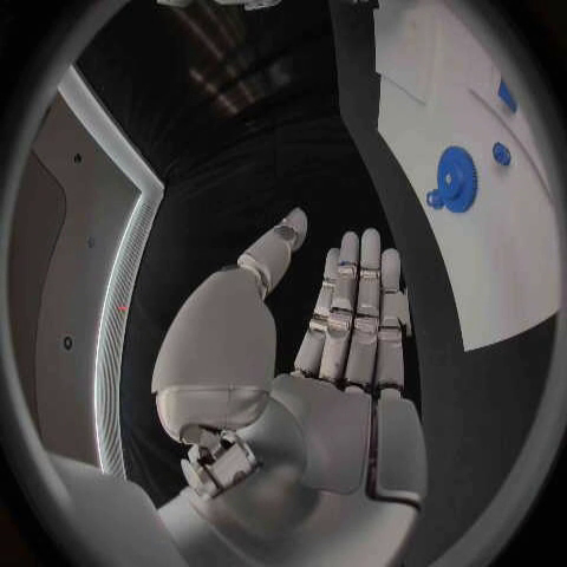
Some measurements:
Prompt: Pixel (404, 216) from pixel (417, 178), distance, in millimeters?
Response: Just about 92 millimeters.

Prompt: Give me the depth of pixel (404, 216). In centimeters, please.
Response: The depth is 26.9 centimeters.

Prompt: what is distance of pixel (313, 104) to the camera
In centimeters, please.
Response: I'd say 94.0 centimeters.

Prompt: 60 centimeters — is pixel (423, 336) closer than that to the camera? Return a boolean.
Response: true

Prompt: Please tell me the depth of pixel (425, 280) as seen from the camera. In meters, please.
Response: Around 0.222 meters.

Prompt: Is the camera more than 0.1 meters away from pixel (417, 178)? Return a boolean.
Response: true

